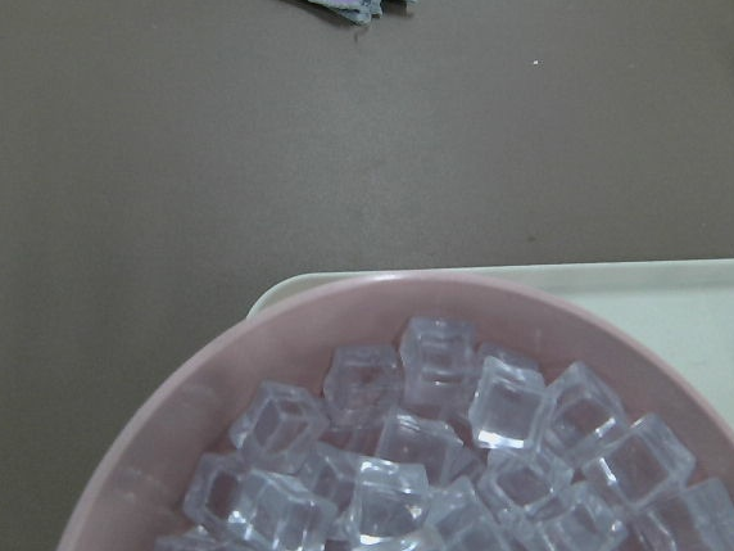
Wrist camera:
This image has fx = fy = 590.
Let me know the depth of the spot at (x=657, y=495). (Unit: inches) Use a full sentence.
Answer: The depth of the spot at (x=657, y=495) is 7.1 in.
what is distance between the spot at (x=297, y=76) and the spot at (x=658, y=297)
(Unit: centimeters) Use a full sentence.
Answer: The real-world distance between the spot at (x=297, y=76) and the spot at (x=658, y=297) is approximately 22.7 cm.
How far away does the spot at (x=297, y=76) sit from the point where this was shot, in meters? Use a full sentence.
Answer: The z-distance from the camera to the spot at (x=297, y=76) is 0.337 m.
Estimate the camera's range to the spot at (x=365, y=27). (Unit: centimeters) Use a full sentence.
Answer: Along the camera's viewing axis, the spot at (x=365, y=27) is 35.8 cm out.
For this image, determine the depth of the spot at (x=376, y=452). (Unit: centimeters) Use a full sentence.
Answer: Measured from the camera, the spot at (x=376, y=452) is 19.4 cm away.
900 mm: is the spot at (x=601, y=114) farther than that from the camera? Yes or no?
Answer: no
